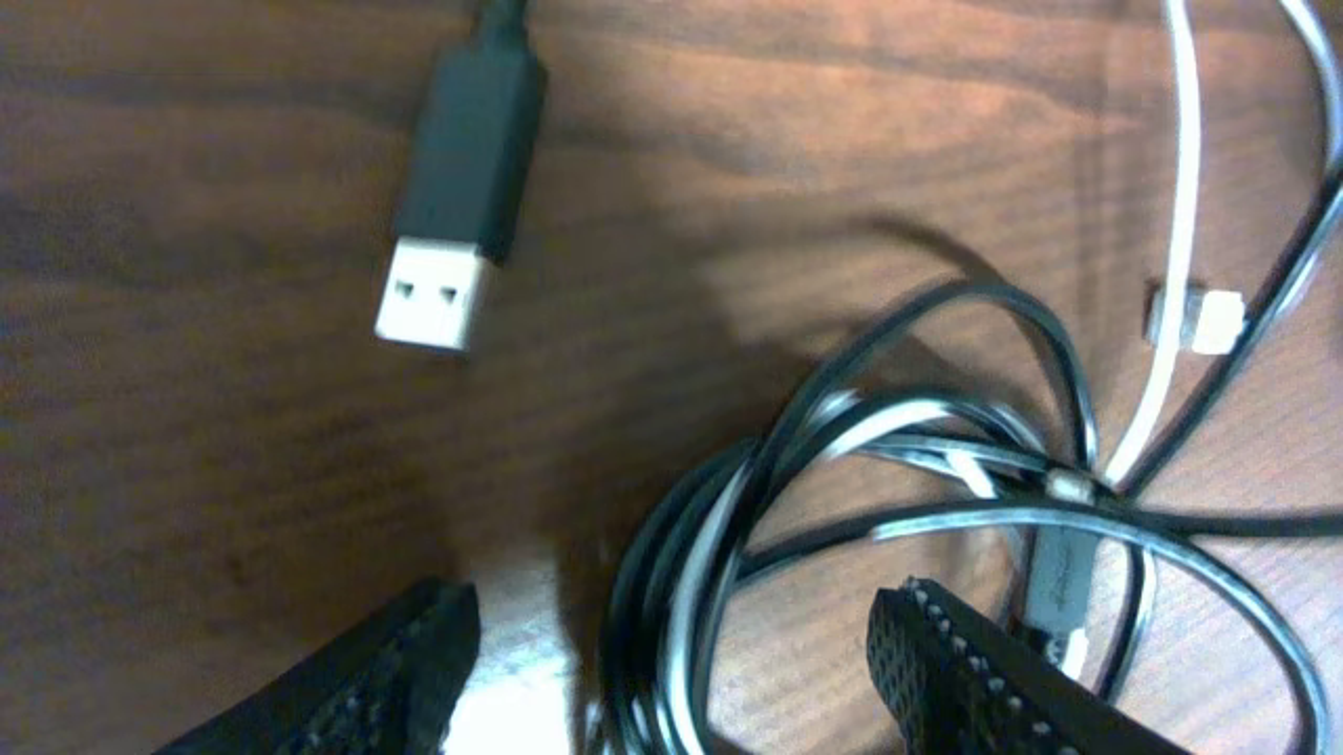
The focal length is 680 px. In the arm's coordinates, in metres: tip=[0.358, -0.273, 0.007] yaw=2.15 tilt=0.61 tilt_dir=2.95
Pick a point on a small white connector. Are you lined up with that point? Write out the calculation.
Small white connector: at (1192, 319)
Going straight down, the gripper lands at: (660, 612)
Gap right in the picture: about 0.150 m
Gap up in the picture: about 0.047 m
Picture right, in the arm's axes = (cos(yaw), sin(yaw)) = (cos(2.15), sin(2.15)) = (-0.547, 0.837)
Picture up, in the arm's axes = (-sin(yaw), cos(yaw)) = (-0.837, -0.547)
Move = gap right * picture right + gap up * picture up = 0.150 * (-0.547, 0.837) + 0.047 * (-0.837, -0.547) = (-0.121, 0.100) m
New position = tip + move = (0.358, -0.273) + (-0.121, 0.100) = (0.237, -0.173) m
Distance to move = sqrt((-0.121)^2 + 0.100^2) = 0.157 m
Lined up (within 0.02 m)? 0.157 >= 0.02, so no
